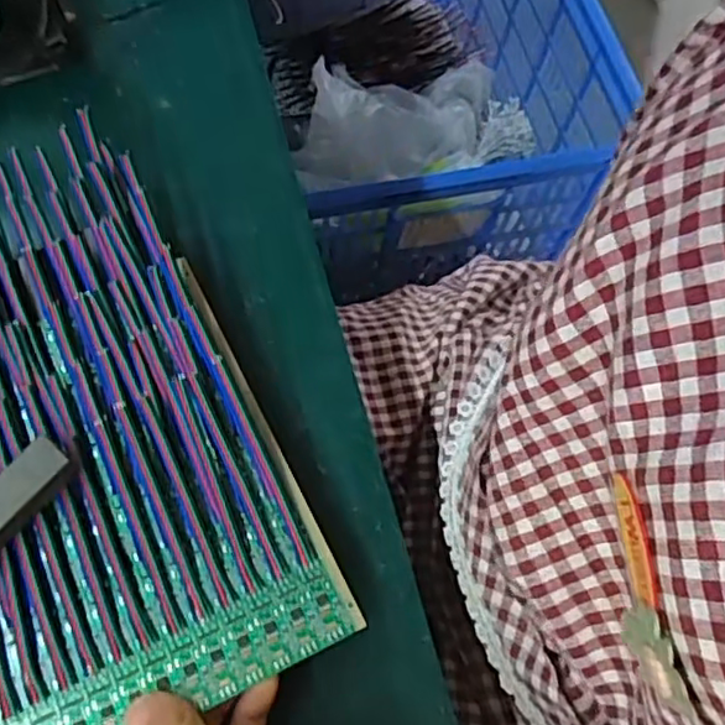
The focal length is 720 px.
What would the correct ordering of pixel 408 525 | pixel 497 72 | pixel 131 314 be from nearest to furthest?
1. pixel 131 314
2. pixel 408 525
3. pixel 497 72

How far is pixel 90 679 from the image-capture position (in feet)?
0.925

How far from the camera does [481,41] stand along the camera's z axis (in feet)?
3.963

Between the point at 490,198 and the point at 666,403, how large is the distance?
26.04 inches

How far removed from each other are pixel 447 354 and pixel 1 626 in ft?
0.979

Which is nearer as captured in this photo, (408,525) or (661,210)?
(661,210)

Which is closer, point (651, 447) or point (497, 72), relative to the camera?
point (651, 447)

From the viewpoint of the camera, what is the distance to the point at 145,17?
1.493 feet

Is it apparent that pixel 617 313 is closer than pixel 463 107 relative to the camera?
Yes

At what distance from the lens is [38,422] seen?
319 mm

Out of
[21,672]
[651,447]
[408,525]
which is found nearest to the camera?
[651,447]

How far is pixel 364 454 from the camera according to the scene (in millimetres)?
360

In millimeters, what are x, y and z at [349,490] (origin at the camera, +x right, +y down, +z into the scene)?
(-7, 62, 351)

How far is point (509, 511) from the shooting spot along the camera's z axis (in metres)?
0.303

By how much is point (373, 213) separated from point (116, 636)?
61.5 centimetres

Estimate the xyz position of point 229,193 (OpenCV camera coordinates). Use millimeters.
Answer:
(-78, -98, 412)

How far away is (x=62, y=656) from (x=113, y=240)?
191 millimetres

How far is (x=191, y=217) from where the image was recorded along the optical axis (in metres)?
0.401

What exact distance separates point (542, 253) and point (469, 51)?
1.401 feet

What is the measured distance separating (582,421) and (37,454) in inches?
8.71

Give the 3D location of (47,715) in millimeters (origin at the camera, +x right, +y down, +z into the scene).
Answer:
(-126, 141, 276)

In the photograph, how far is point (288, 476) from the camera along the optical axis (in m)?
0.319

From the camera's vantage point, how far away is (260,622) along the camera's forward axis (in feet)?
0.963
